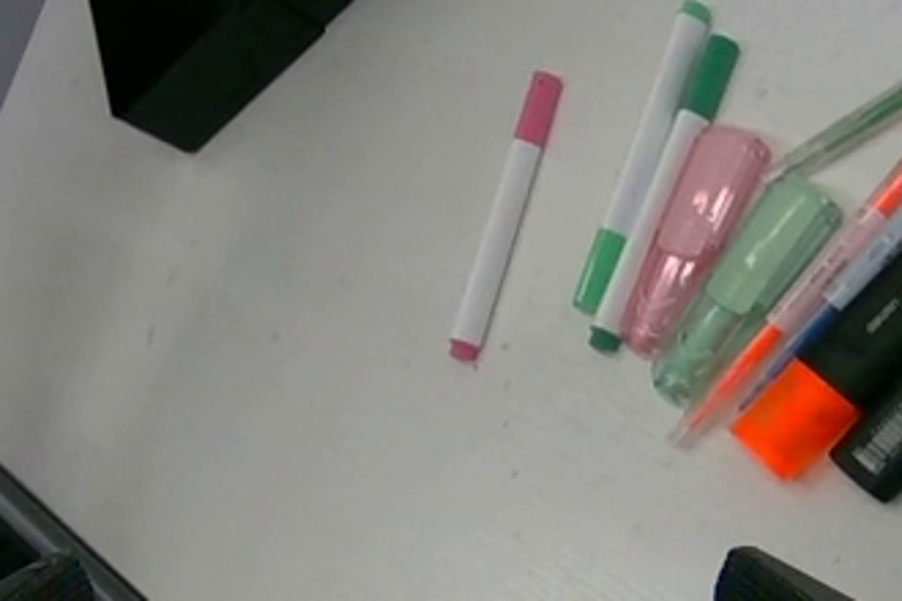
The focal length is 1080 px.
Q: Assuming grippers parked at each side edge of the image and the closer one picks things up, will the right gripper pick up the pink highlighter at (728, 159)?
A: yes
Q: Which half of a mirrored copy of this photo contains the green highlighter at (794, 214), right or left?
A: left
